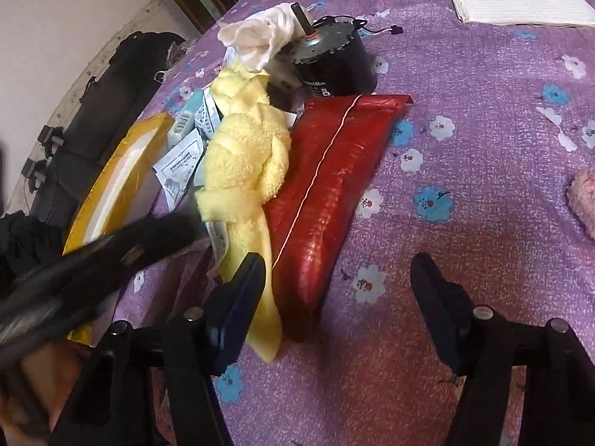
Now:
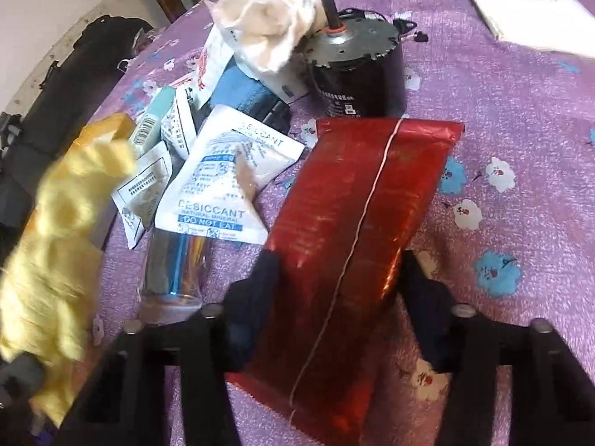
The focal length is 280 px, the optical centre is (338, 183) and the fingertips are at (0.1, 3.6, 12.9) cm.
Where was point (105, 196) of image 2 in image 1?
[151, 177]
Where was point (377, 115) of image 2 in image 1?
[345, 94]
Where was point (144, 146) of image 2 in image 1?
[182, 134]
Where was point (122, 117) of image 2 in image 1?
[164, 115]
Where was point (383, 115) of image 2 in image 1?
[351, 94]
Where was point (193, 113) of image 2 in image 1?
[217, 106]
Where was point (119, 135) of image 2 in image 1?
[162, 130]
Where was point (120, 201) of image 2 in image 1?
[163, 178]
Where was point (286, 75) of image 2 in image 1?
[282, 73]
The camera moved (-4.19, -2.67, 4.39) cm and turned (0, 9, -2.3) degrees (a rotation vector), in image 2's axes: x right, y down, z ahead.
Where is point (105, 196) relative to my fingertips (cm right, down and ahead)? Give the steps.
Match in image 1: (151, 177)
Lens distortion: too large to triangulate
Estimated depth ≈ 16.6 cm
Right of the camera ≈ -18.7 cm
Down from the camera ≈ 1.1 cm
Offset = (right, down, depth) - fingertips = (-18.7, 1.1, 16.6) - (0.1, 3.6, 12.9) = (-18.8, -2.5, 3.7) cm
Would the fingertips close on that exact spot? no
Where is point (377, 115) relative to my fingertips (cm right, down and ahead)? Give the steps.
Match in image 1: (345, 94)
Lens distortion: small
Without the rotation = (345, 94) rotated by (0, -9, 2.3) degrees = (304, 93)
Disparity in x = 304 - 377 = -73 px
Pixels from centre = 304 - 338 = -34 px
Depth = (focal length * move right - pixels from centre * move ahead) / disparity = (280 * (-4.19) - (-34) * 4.39) / (-73) = (-1173.2 - (-149.26)) / (-73) = -1023.94 / (-73) = 14.0 cm
Right of the camera = (x - centre x) * depth / focal length = (377 - 338) * 14.0 / 280 = 1.9 cm
Down from the camera = (y - centre y) * depth / focal length = (115 - 183) * 14.0 / 280 = -3.4 cm
Offset = (right, down, depth) - fingertips = (1.9, -3.4, 14.0) - (0.1, 3.6, 12.9) = (1.8, -7.0, 1.1) cm
Would the fingertips close on that exact spot? no
